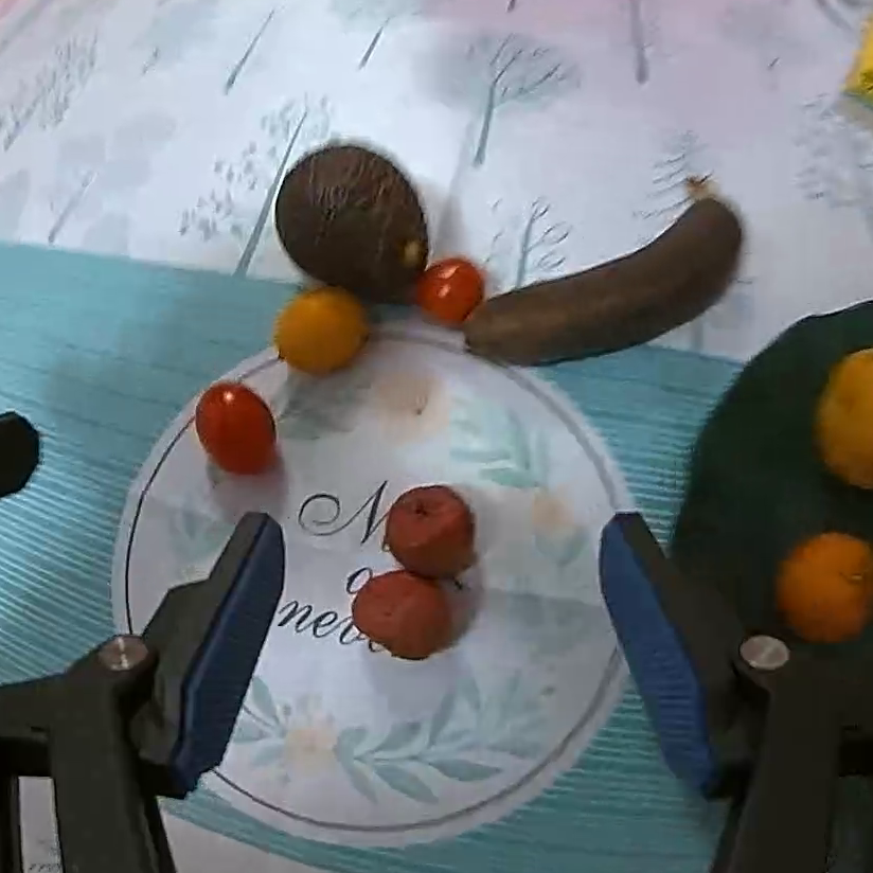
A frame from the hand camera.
<question>Real size question: the small tomato located at (235, 422) or the avocado, which is bigger?</question>
<answer>the avocado</answer>
<question>Quick one: the yellow fruit located at (323, 326) narrower than 1cm?</question>
<answer>no</answer>
<question>Express, in the camera's frame, the shift needed to bring the avocado located at (346, 216) to the location of the small tomato located at (235, 422): left/right, up/down, forward/back. A rough figure will do.</question>
<answer>left 4cm, down 8cm, back 1cm</answer>
